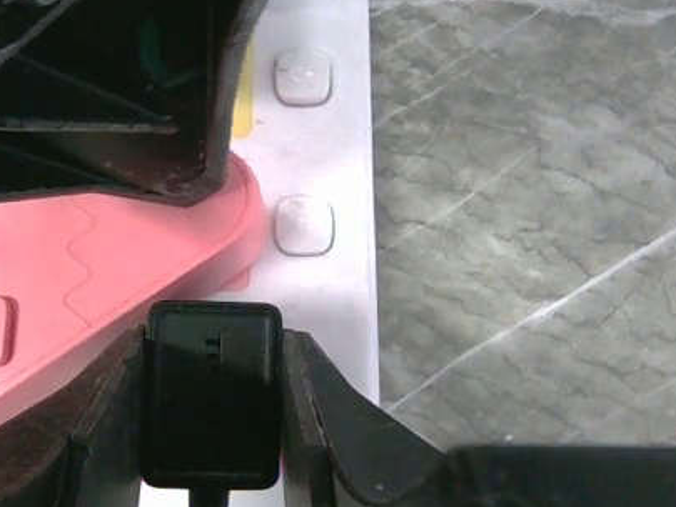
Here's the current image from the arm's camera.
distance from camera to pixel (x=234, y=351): 13.5 cm.
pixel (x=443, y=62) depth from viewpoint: 23.6 cm.
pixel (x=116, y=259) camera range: 15.7 cm.
